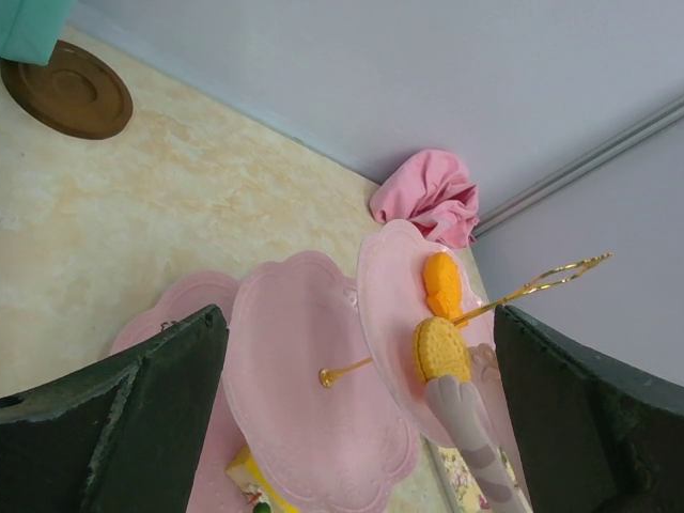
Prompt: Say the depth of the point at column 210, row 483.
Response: 358 mm

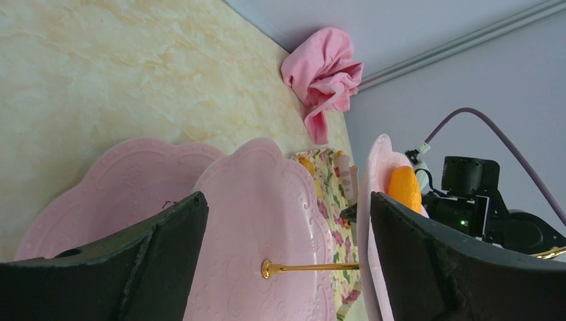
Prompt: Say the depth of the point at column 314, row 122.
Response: 600 mm

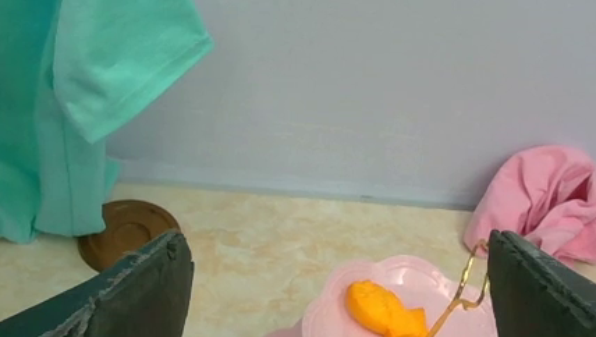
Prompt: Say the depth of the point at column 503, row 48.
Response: 736 mm

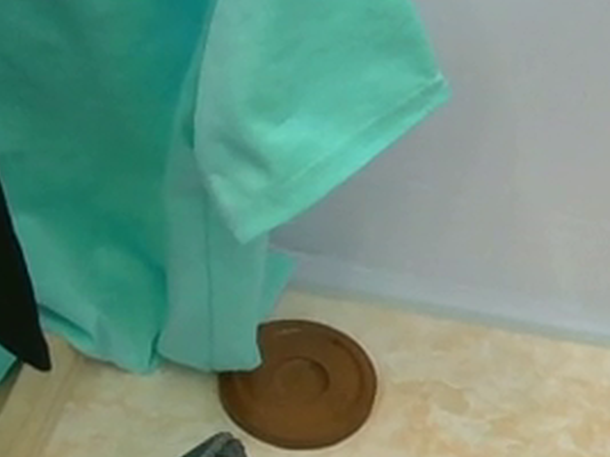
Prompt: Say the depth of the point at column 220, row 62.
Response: 449 mm

